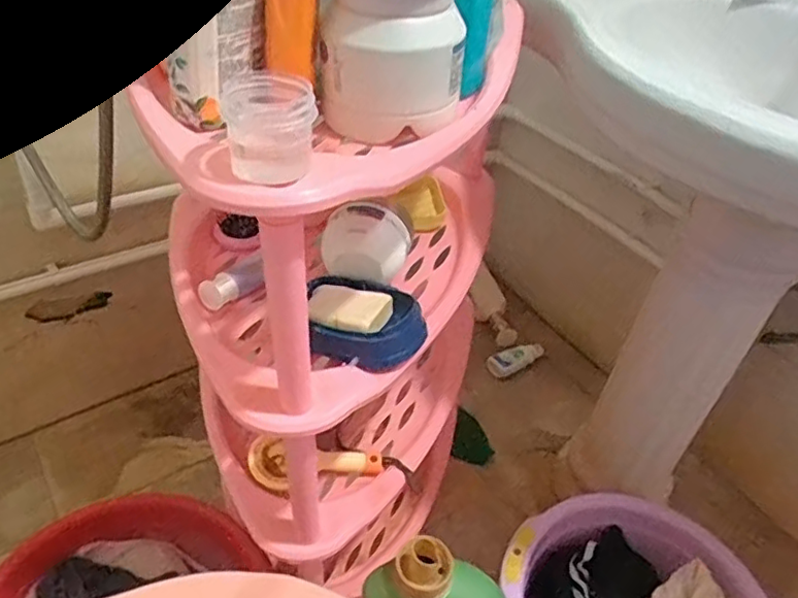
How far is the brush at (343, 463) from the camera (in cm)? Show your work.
Edge pixels: (246, 460), (420, 489)
Actual size across the view ≈ 19.7 cm
Apparent size = √((420 − 246)² + (489 − 460)²) = 176 px
Focal length ≈ 650 px
Depth = focal length × actual size ÷ apparent size = 650 × 19.7 ÷ 176 = 72.8 cm
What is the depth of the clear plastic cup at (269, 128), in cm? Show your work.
Edge pixels: (267, 71), (267, 186)
Actual size across the view ≈ 6.7 cm
Apparent size = 186 − 71 = 115 px
Depth = focal length × actual size ÷ apparent size = 650 × 6.7 ÷ 115 = 37.9 cm
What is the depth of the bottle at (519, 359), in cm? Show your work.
Edge pixels: (488, 370), (543, 348)
Actual size across the view ≈ 11.5 cm
Apparent size = √((543 − 488)² + (370 − 348)²) = 59 px
Depth = focal length × actual size ÷ apparent size = 650 × 11.5 ÷ 59 = 126.7 cm
